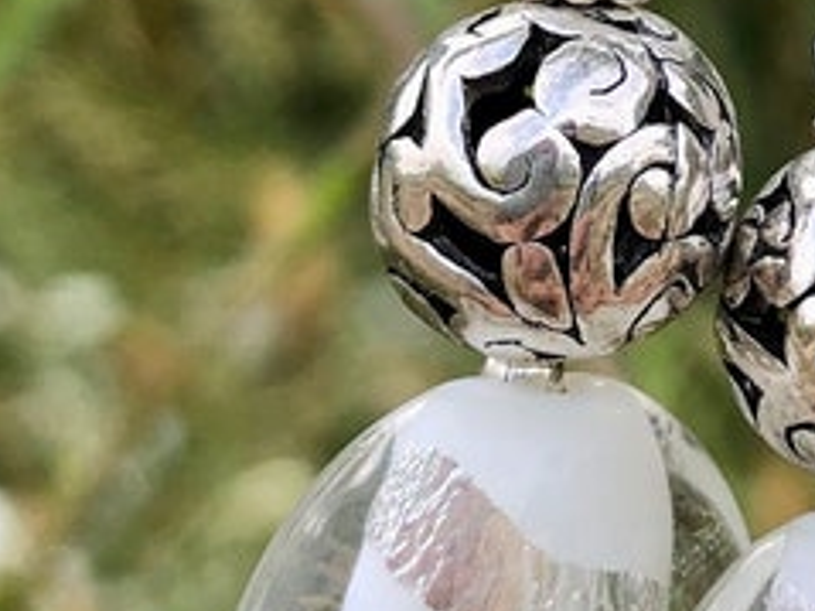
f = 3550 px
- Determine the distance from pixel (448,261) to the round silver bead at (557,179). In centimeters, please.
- 0.4 cm.
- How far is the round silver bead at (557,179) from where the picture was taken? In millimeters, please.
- 105 mm.
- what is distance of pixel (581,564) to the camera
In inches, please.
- 4.3 in.
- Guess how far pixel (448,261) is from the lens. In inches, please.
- 4.2 in.
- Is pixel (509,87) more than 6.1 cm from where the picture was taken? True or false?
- True.
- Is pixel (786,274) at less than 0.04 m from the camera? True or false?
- False.
